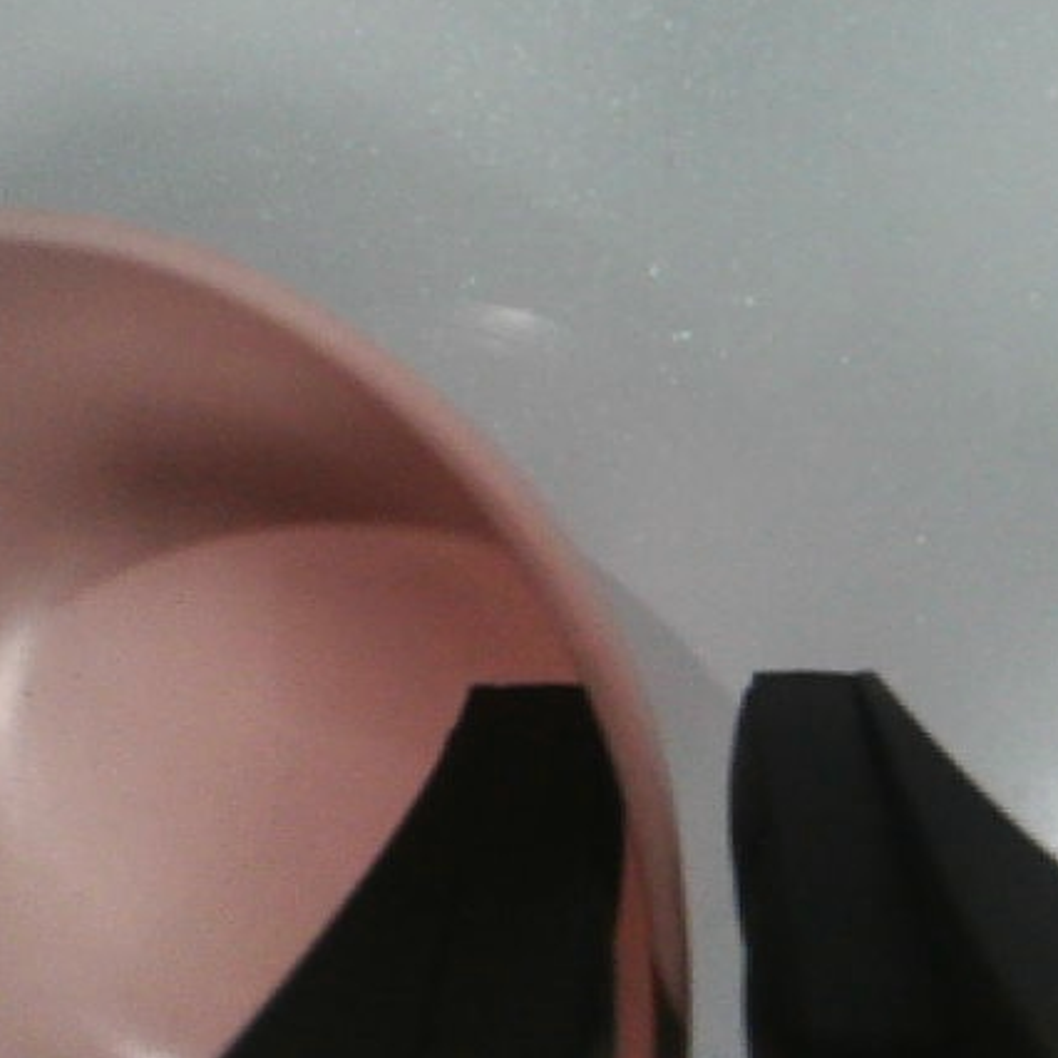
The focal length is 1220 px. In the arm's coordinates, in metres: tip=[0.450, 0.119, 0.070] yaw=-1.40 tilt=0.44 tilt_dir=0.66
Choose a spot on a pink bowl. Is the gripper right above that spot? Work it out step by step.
Pink bowl: at (197, 567)
Spot straight below the gripper: (676, 774)
Error right in the image ≈ -0.072 m
Error up in the image ≈ 0.018 m
Image right, in the arm's axes = (cos(yaw), sin(yaw)) = (cos(-1.40), sin(-1.40)) = (0.170, -0.985)
Image up, in the arm's axes = (-sin(yaw), cos(yaw)) = (0.985, 0.170)
Move = error right * image right + error up * image up = -0.072 * (0.170, -0.985) + 0.018 * (0.985, 0.170) = (0.005, 0.074) m
Target = tip + move = (0.450, 0.119) + (0.005, 0.074) = (0.455, 0.193) m
Distance to move = sqrt(0.005^2 + 0.074^2) = 0.074 m
Lined up (within 0.02 m)? 0.074 >= 0.02, so no
